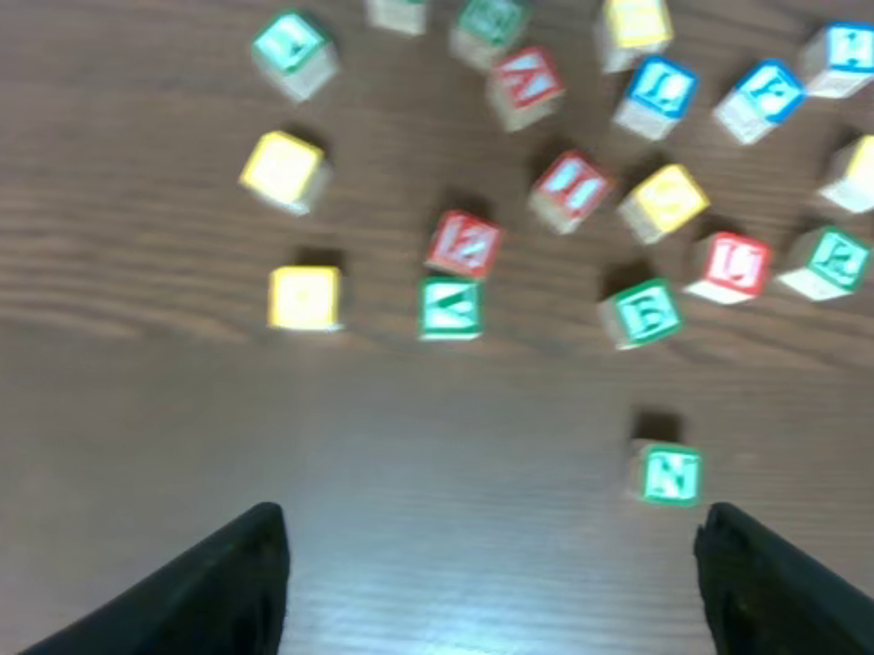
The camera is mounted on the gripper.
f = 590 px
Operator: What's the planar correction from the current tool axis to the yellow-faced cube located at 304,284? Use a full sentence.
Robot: In gripper coordinates, pointing the fingers straight at the yellow-faced cube located at 304,284 calls for a shift of 95mm left and 42mm down.
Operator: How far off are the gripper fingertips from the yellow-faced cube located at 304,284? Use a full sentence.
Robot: The gap between the jaw tips and the yellow-faced cube located at 304,284 is about 237mm.
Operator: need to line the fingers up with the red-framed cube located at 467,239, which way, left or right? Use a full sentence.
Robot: Compared with the jaws, the red-framed cube located at 467,239 is off to the left.
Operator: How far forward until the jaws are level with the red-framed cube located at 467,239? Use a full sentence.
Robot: Only counting the approach direction, the red-framed cube located at 467,239 is forward of the fingertip plane by 232mm.
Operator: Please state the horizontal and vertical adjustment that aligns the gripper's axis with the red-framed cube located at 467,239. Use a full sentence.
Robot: To line the gripper up with the red-framed cube located at 467,239 in its own frame, it should move 11mm left and 24mm down.
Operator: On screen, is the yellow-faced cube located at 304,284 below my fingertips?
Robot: No.
